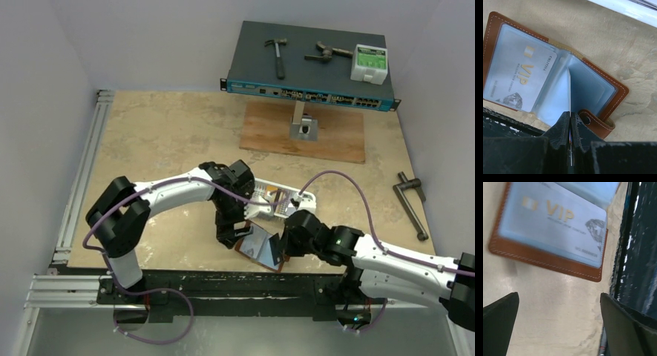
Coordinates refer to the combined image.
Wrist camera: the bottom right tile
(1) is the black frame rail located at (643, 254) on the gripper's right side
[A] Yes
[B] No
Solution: A
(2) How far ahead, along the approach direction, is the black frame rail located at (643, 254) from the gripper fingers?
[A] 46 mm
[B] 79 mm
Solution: B
